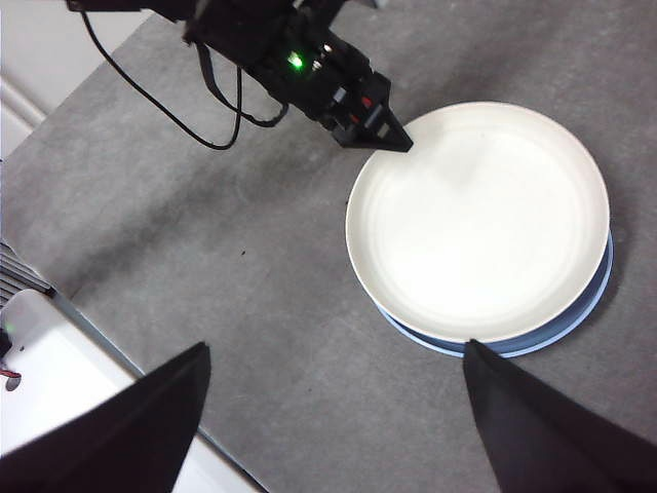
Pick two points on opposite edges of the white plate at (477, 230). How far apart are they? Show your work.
Actual span ≈ 20.7 cm
Opposite edges: (346, 221), (608, 221)
Apparent span = 608 - 346 = 262 px
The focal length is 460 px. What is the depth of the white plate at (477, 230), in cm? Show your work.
Distance = focal length · actual span / apparent span = 460 · 20.7 / 262 = 36.3 cm
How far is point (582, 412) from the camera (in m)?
0.08
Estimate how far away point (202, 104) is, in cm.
63.3
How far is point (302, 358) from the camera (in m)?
0.41
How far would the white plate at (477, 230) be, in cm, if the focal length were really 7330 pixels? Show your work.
Distance = focal length · actual span / apparent span = 7330 · 20.7 / 262 = 579.1 cm
